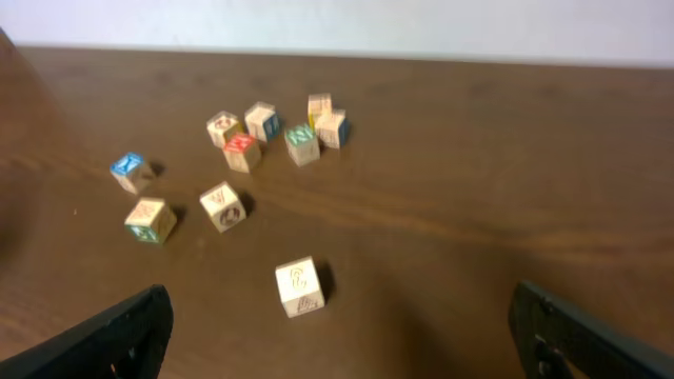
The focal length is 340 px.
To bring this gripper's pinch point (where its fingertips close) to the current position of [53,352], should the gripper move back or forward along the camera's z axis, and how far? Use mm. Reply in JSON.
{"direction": "back", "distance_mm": 35}

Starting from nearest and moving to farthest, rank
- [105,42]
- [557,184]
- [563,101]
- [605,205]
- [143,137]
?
[605,205], [557,184], [563,101], [143,137], [105,42]

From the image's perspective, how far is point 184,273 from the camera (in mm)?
315

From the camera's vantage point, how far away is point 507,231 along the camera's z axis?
30.8 cm

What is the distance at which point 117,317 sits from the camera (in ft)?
0.239

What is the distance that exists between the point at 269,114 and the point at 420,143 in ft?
0.623

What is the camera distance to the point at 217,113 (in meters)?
0.502

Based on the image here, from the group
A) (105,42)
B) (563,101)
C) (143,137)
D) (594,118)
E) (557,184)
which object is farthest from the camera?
(105,42)

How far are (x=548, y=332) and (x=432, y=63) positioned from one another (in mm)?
520

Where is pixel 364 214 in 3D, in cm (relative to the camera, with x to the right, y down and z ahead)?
(3.1, 2.6, 34.0)

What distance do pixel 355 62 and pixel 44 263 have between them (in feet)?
1.593

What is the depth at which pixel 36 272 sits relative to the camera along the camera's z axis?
1.096 ft

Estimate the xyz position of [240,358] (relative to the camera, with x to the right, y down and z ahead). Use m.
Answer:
(-0.070, 0.129, 0.256)

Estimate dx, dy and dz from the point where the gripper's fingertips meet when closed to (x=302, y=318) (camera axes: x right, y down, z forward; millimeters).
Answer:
(-25, 70, 179)

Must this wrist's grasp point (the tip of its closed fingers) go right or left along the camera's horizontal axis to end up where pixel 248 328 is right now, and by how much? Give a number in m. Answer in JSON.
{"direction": "left", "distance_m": 0.068}

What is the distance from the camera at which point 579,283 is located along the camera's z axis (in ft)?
0.876

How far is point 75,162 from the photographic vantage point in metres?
0.454

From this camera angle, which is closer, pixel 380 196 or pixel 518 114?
pixel 380 196

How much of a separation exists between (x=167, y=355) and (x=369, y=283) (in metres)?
0.168

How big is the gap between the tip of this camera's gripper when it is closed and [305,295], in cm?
17.0

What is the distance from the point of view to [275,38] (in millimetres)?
602

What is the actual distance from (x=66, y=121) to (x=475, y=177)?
60.3 cm

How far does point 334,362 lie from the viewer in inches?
9.74

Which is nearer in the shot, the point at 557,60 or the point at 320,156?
the point at 320,156

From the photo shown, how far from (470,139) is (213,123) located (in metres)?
0.313

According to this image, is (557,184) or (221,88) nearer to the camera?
(557,184)

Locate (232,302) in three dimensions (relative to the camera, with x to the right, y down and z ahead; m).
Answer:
(-0.086, 0.097, 0.289)
